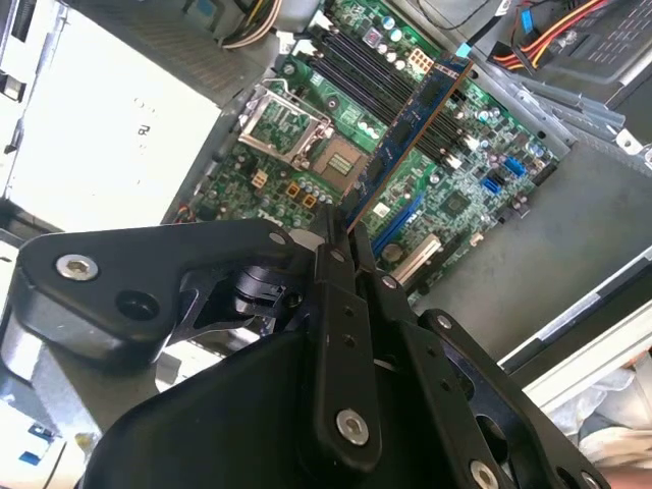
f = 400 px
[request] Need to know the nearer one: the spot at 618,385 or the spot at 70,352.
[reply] The closer one is the spot at 70,352.
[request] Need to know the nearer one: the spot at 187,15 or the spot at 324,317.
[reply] The closer one is the spot at 324,317.
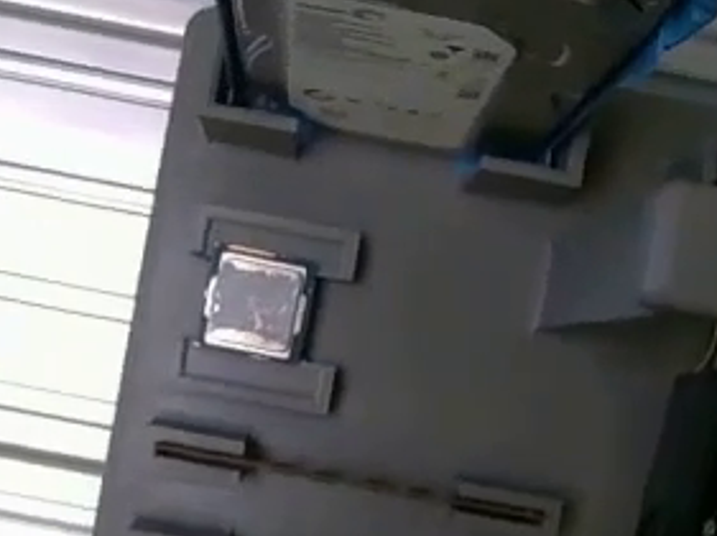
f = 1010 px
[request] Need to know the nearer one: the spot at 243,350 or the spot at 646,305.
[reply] The closer one is the spot at 646,305.
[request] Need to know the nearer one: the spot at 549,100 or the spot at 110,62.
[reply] The closer one is the spot at 549,100.
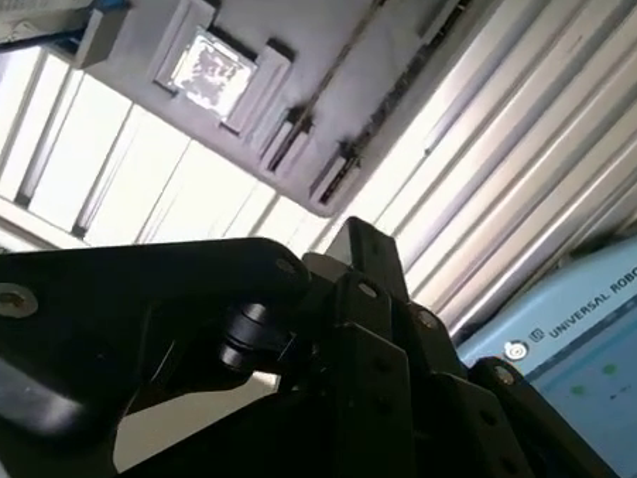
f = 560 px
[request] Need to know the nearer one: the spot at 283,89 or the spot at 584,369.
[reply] The closer one is the spot at 283,89.
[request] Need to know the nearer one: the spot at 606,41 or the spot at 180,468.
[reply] The closer one is the spot at 180,468.
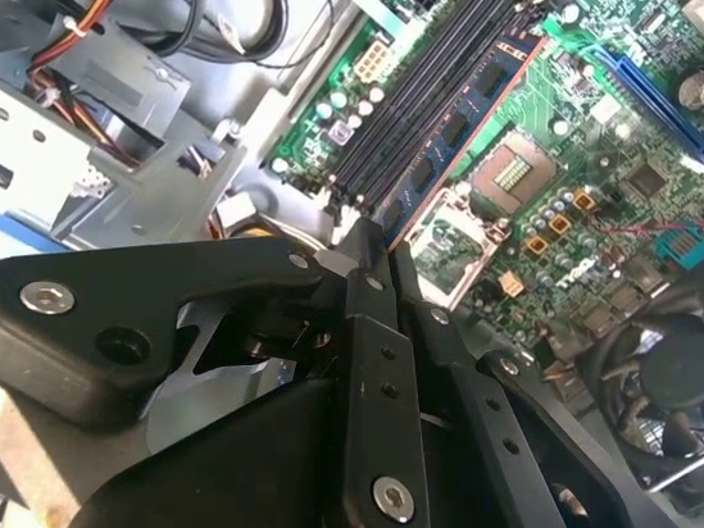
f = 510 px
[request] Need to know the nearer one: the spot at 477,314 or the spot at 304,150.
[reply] The closer one is the spot at 304,150.
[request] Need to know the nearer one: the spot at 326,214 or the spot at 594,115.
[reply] The closer one is the spot at 594,115.
